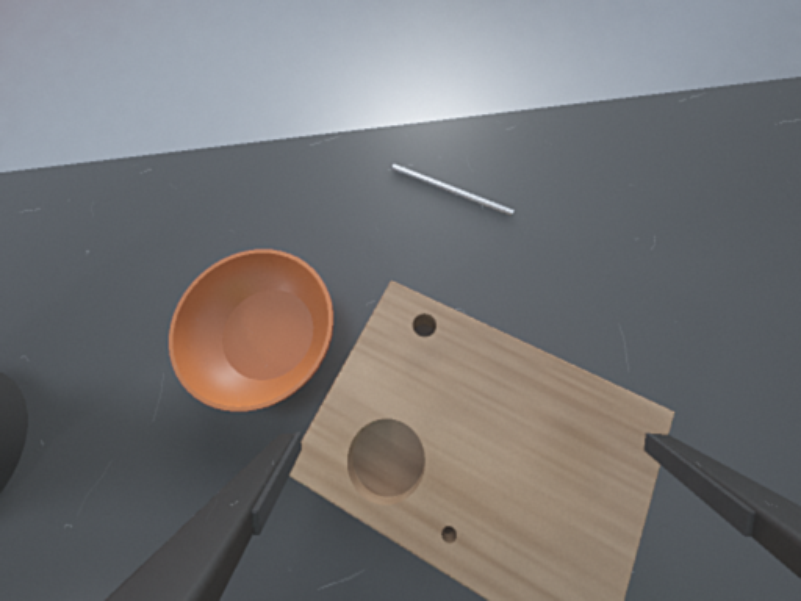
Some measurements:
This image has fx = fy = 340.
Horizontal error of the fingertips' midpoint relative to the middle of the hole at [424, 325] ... 0.04 m
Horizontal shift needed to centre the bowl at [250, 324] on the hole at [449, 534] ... 0.12 m
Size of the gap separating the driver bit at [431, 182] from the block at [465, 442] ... 0.09 m
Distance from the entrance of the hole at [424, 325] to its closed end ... 0.02 m
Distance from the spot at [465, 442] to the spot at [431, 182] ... 0.16 m
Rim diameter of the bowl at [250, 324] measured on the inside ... 0.08 m
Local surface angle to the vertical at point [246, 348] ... 90 degrees
